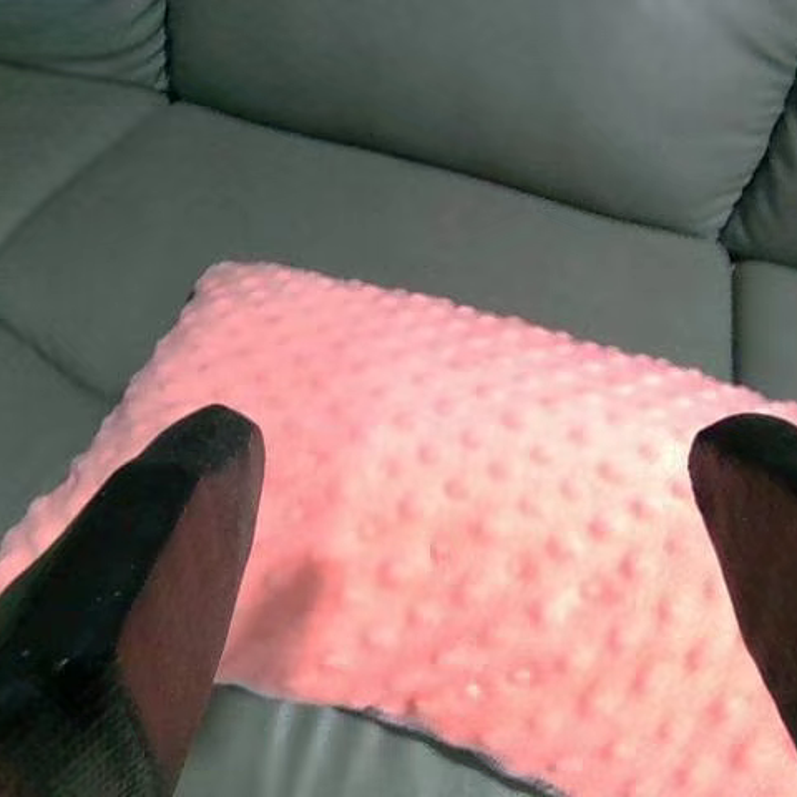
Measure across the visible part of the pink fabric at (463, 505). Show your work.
Real span: about 19.3 cm
Edges: (407, 720), (513, 319)
Span in the image = sqrt((513 - 407)^2 + (720 - 319)^2) = 415 px
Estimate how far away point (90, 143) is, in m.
0.549
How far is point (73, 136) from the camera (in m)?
0.548
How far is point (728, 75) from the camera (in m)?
0.502
